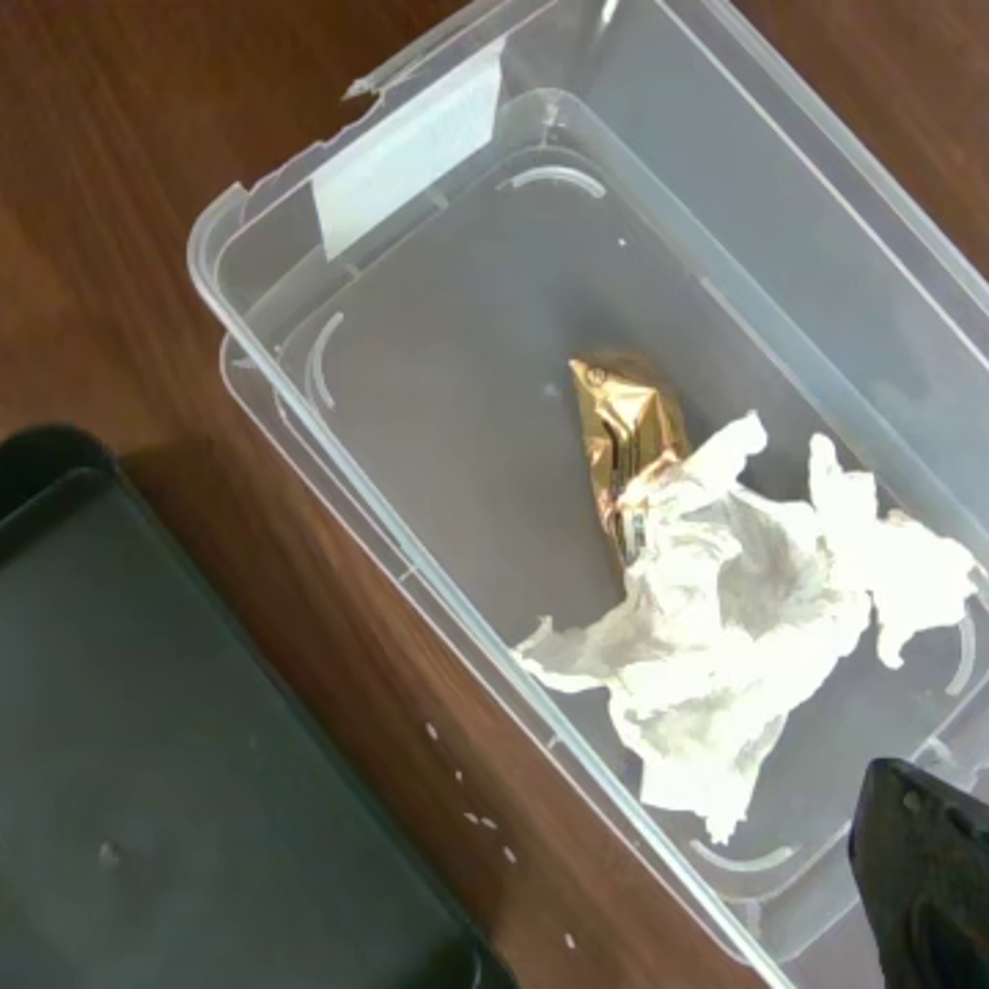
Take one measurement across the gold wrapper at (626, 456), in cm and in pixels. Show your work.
Physical size ≈ 3.9 cm
Edges: (588, 464), (687, 445)
Apparent size = √((687 − 588)² + (464 − 445)²) = 101 px
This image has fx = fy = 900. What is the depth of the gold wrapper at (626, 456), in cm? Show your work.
Distance from the camera = focal length × physical size ÷ apparent size = 900 × 3.9 ÷ 101 = 34.8 cm
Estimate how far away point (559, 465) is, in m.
0.360
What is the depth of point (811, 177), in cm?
29.5
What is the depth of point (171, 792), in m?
0.333
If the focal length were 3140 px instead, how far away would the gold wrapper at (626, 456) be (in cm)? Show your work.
Distance from the camera = focal length × physical size ÷ apparent size = 3140 × 3.9 ÷ 101 = 121.2 cm
